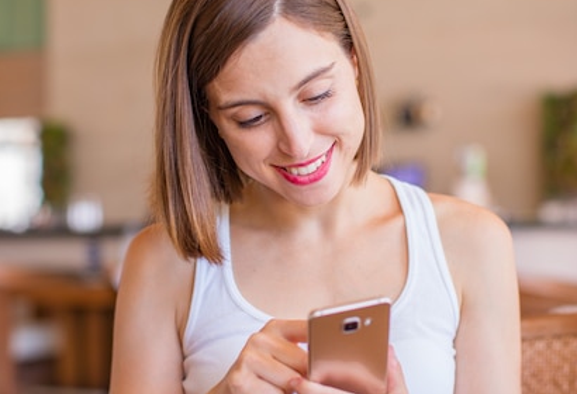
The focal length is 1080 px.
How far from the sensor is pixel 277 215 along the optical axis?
1.41 metres

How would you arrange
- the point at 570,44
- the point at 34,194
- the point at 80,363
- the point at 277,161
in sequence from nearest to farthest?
the point at 277,161 → the point at 80,363 → the point at 570,44 → the point at 34,194

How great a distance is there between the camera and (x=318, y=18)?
4.11 ft

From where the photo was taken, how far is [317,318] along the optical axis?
0.89 m

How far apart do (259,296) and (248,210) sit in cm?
14

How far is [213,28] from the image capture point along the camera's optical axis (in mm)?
1229

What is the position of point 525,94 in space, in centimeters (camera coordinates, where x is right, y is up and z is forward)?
(185, 80, 836)

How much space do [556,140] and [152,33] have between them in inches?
152

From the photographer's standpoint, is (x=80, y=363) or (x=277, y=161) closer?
(x=277, y=161)

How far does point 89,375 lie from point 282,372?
491 centimetres

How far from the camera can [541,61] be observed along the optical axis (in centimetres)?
835

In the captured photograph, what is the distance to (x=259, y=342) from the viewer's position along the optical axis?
1045 millimetres

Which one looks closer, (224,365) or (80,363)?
(224,365)

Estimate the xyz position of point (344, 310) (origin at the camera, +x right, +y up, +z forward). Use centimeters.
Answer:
(5, -9, 89)

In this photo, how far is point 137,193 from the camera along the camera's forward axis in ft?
31.8

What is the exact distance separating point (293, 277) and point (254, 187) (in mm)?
152

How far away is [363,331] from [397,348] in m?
0.39

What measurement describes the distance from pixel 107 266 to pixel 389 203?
481 centimetres

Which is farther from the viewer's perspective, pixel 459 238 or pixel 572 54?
pixel 572 54

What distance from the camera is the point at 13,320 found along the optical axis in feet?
18.9

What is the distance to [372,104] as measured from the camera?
1.35 metres

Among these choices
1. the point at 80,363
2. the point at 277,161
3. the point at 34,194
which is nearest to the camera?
the point at 277,161

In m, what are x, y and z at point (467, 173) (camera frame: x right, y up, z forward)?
(1.23, 0.16, 7.37)
